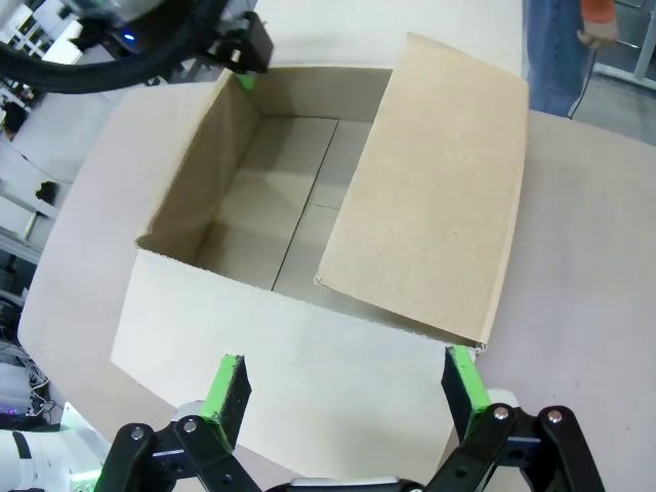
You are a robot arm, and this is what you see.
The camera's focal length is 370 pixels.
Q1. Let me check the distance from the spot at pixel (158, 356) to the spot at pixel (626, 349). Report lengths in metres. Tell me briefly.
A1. roughly 0.456 meters

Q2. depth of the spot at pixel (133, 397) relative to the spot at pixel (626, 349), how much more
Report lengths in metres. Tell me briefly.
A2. 0.151 meters, approximately.

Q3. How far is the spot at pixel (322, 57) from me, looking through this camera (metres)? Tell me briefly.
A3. 0.375 meters.

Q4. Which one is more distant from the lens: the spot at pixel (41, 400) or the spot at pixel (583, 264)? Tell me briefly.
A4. That's the spot at pixel (41, 400).

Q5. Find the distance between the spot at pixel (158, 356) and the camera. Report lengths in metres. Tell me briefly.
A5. Estimated at 0.320 meters.

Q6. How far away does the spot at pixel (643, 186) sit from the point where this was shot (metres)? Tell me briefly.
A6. It's 0.311 meters away.

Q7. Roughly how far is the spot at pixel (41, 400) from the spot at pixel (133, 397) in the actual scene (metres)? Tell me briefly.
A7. Close to 1.960 meters.

